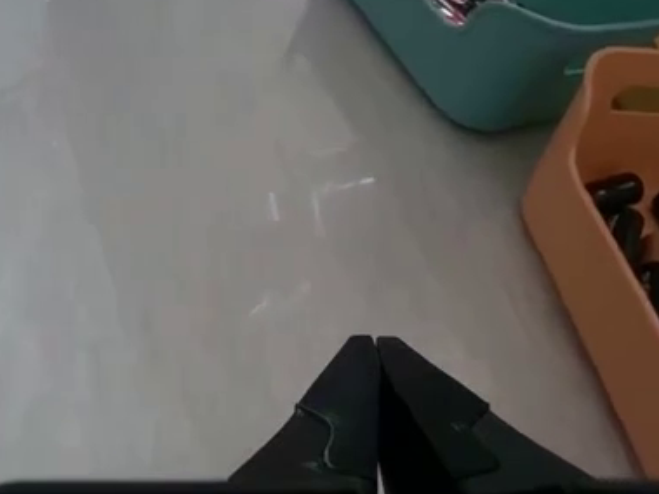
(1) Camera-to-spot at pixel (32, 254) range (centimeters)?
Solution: approximately 16.0 centimeters
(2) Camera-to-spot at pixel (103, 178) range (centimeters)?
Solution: approximately 18.2 centimeters
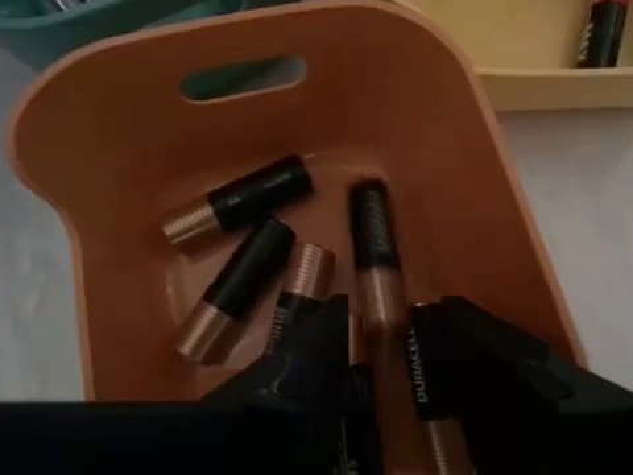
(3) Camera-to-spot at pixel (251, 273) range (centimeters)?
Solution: approximately 13.3 centimeters
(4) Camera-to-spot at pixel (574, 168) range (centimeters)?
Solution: approximately 15.6 centimeters
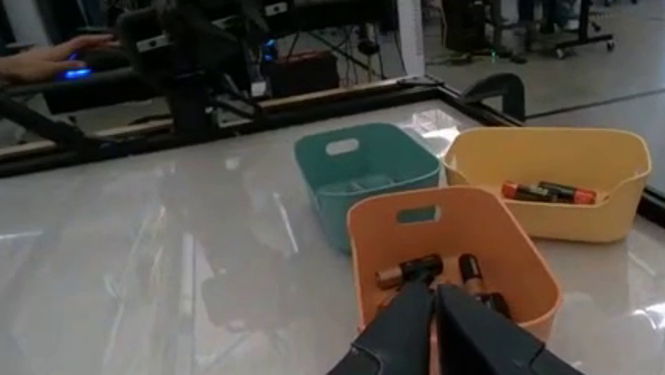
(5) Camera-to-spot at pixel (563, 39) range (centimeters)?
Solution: approximately 416.1 centimeters
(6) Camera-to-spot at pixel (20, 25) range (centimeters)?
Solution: approximately 438.3 centimeters
